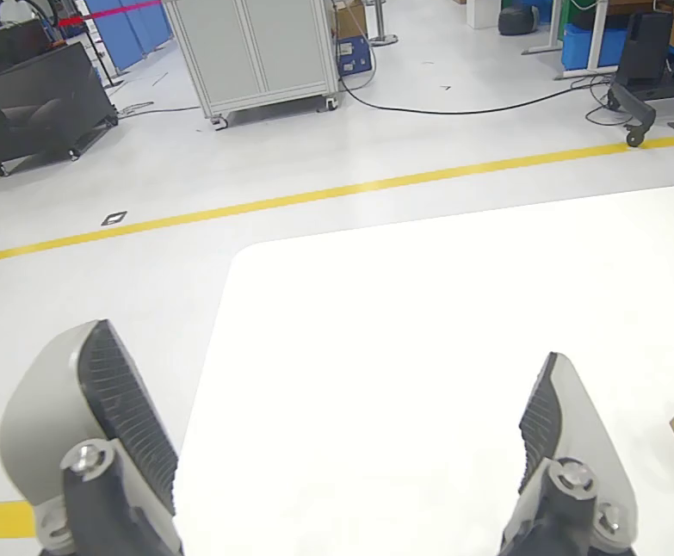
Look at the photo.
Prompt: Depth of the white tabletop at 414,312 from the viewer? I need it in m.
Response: 0.36

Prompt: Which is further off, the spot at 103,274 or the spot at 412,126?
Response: spot at 412,126

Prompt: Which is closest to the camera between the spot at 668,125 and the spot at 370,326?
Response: spot at 370,326

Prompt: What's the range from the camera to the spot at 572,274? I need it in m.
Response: 0.36

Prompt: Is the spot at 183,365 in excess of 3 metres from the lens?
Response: no

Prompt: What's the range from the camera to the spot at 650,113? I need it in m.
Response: 1.79

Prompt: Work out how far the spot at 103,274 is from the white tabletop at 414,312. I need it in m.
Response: 1.88

